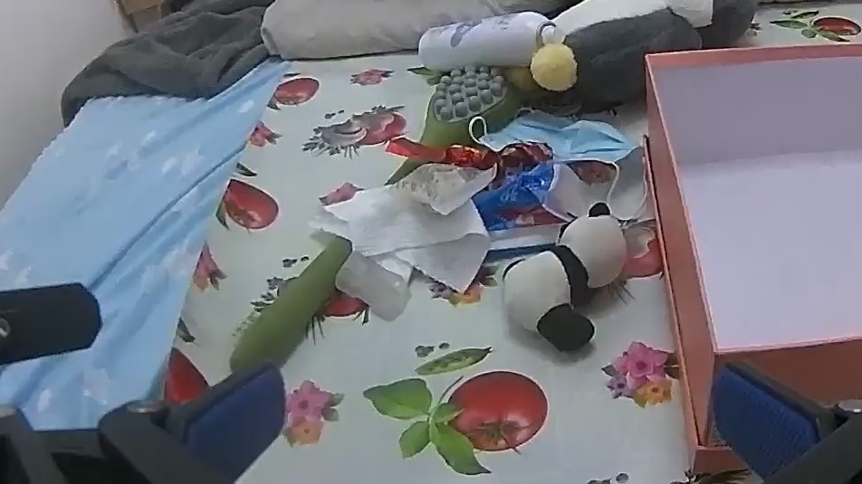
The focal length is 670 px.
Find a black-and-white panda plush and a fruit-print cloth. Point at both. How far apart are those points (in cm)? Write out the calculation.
Black-and-white panda plush: at (546, 289), depth ~ 48.4 cm
Fruit-print cloth: at (431, 424), depth ~ 45.0 cm
Gap in the image plane ~ 12.3 cm
Depth gap = 48.4 - 45.0 = 3.4 cm
Straight-line distance = sqrt(gap in the image plane**2 + depth gap**2) = sqrt(12.3**2 + 3.4**2) = 12.8 cm
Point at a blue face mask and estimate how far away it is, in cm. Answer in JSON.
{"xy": [571, 138], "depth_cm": 67.9}
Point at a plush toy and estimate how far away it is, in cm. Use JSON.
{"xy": [672, 8], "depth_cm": 72.0}
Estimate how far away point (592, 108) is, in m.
0.739
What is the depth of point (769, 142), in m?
0.618
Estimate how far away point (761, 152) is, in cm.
62.4
